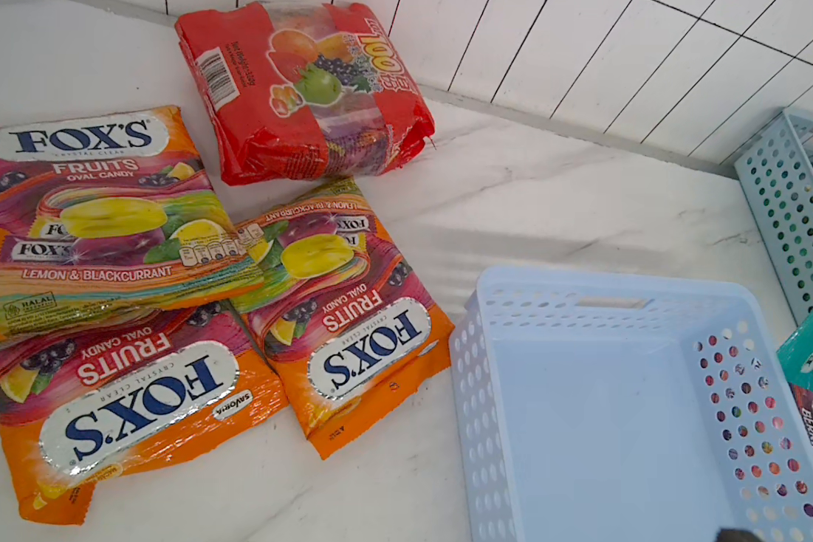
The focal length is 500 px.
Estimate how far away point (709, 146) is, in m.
0.636
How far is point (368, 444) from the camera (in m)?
0.332
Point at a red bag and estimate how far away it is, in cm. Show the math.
Location: (317, 105)
Opposite edges: (202, 97), (414, 81)
Size in the image = √((414 - 202)² + (97 - 81)²) = 213 px
Actual size ≈ 15.7 cm
Depth = focal length · actual size / size in the image = 500 · 15.7 / 213 = 36.9 cm
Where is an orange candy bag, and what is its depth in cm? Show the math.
Location: (346, 321)
Opposite edges: (265, 214), (396, 405)
Size in the image = √((396 - 265)² + (405 - 214)²) = 232 px
Actual size ≈ 15.5 cm
Depth = focal length · actual size / size in the image = 500 · 15.5 / 232 = 33.4 cm
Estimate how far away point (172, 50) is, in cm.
40.6
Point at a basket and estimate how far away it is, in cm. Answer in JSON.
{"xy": [612, 469], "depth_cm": 39.2}
